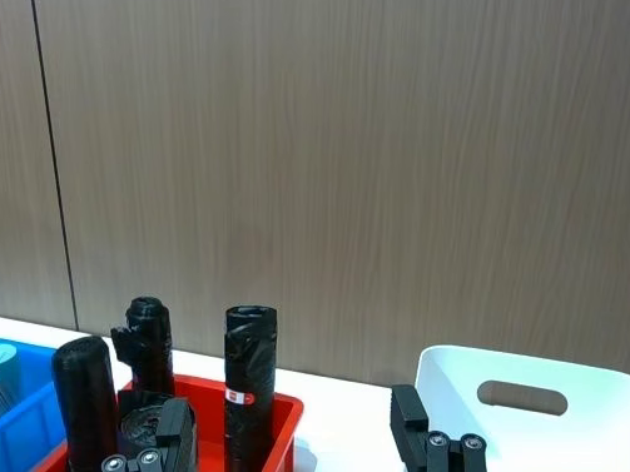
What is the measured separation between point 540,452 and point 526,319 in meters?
0.138

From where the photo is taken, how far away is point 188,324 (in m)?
0.665

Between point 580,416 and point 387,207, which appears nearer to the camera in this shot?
point 580,416

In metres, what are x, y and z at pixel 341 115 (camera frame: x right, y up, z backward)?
(0.028, 0.130, -0.542)

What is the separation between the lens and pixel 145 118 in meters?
0.600

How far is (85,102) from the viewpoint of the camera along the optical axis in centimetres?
61.4

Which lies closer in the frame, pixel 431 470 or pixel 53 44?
pixel 431 470

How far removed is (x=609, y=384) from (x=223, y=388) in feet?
1.150

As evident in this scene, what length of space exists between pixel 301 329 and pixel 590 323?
12.68 inches

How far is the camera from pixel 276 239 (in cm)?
60.0

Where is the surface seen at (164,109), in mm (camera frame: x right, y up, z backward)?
(-183, 153, -591)

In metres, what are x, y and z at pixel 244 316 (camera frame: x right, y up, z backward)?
(-0.060, -0.069, -0.418)

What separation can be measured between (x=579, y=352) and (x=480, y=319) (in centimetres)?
10.7

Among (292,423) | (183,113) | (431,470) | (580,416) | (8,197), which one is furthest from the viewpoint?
(8,197)

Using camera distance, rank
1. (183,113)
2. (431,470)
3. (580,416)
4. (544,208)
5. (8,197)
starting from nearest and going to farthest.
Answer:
(431,470), (580,416), (544,208), (183,113), (8,197)

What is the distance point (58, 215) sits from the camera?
0.669 metres

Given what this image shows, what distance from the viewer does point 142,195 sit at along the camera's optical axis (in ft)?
2.065

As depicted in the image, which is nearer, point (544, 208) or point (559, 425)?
point (559, 425)

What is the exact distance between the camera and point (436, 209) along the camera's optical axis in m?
0.544

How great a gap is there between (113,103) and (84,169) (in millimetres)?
102

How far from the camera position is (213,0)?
21.37 inches

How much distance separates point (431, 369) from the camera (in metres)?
0.476
